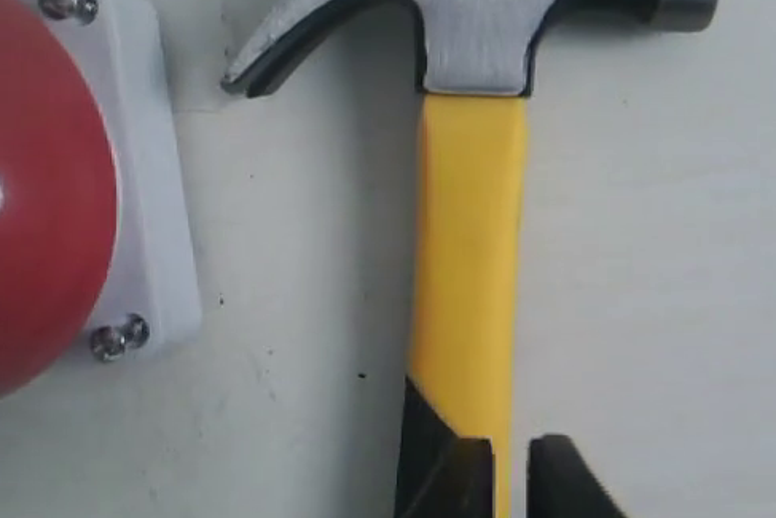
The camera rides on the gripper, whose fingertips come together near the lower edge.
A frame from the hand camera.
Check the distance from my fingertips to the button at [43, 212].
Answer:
approx 10.2 cm
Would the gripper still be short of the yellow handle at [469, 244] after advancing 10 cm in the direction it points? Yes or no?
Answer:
No.
